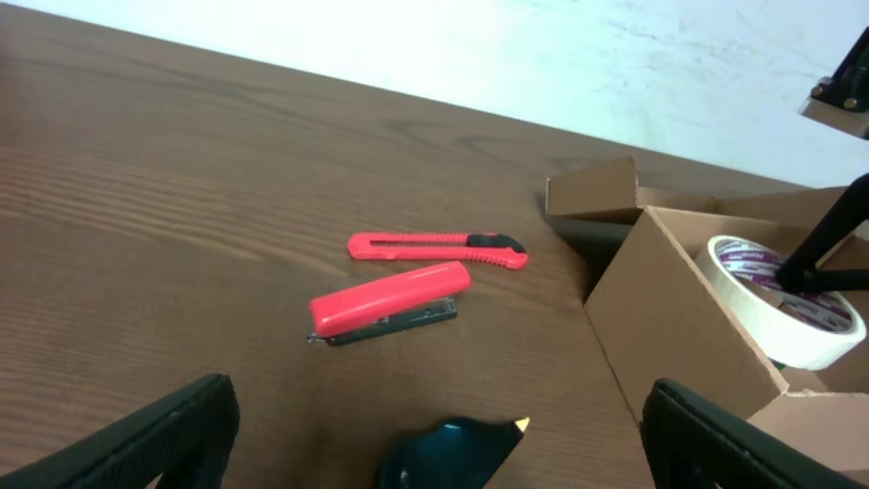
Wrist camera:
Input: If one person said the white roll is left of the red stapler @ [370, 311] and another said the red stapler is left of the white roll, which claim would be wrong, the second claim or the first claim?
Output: The first claim.
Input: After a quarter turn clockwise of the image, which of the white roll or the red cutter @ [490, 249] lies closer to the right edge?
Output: The red cutter.
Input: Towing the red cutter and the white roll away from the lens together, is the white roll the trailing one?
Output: Yes.
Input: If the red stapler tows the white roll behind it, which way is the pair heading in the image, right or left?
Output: Left.
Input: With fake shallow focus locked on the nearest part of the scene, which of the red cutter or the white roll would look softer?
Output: The red cutter.
